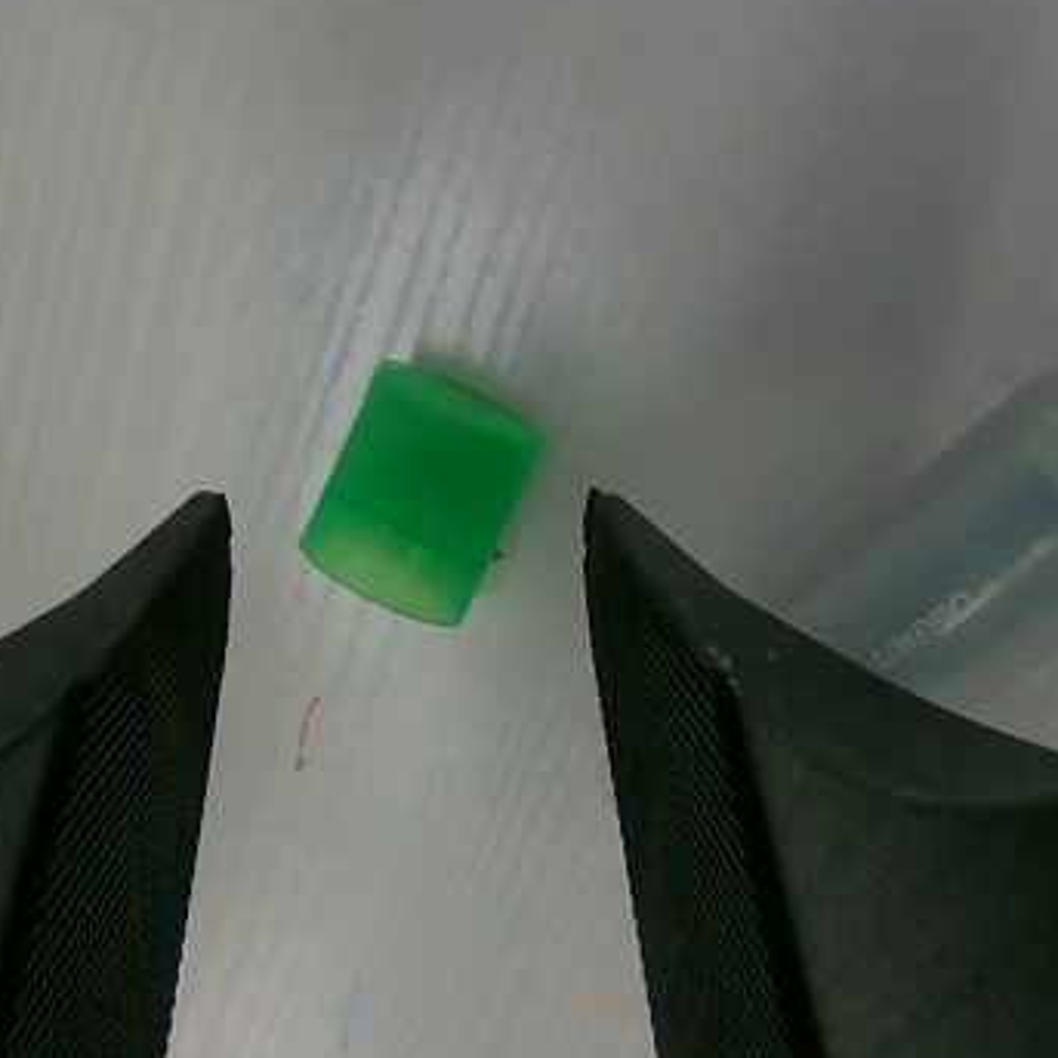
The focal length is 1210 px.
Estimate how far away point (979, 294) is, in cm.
15.3
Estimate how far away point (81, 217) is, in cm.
19.5
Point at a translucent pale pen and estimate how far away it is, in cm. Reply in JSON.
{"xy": [1041, 538], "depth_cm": 14.7}
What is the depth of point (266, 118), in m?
0.182
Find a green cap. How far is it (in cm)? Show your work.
Location: (424, 495)
Endpoints: (375, 602), (471, 388)
Size in the image = √((471 − 375)² + (602 − 388)²) = 235 px
Actual size ≈ 3.3 cm
Depth = focal length × actual size / size in the image = 1210 × 3.3 / 235 = 17.0 cm
